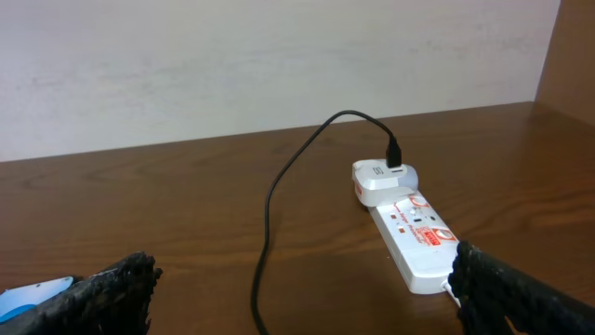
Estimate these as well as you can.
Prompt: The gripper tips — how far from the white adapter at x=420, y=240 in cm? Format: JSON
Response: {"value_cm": 23.4}

